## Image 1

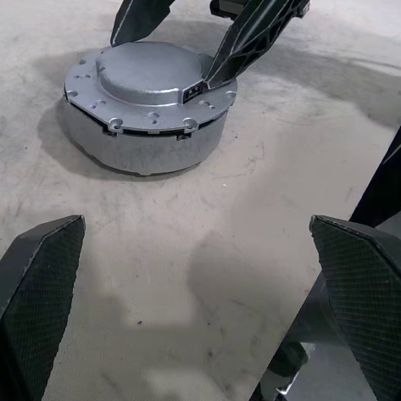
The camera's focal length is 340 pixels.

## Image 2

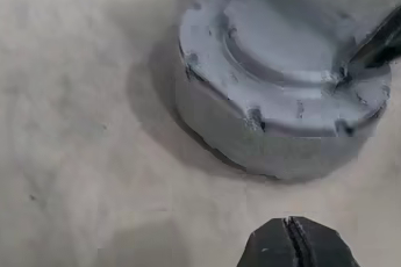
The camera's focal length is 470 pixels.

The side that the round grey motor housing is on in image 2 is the right.
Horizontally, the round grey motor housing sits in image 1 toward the left.
